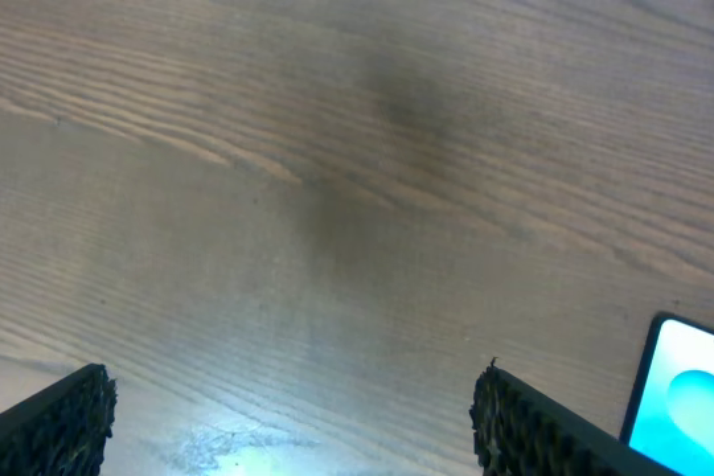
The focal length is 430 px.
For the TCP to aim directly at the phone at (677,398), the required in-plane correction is 26 cm to the right and 15 cm down.
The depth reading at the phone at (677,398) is 29 cm.
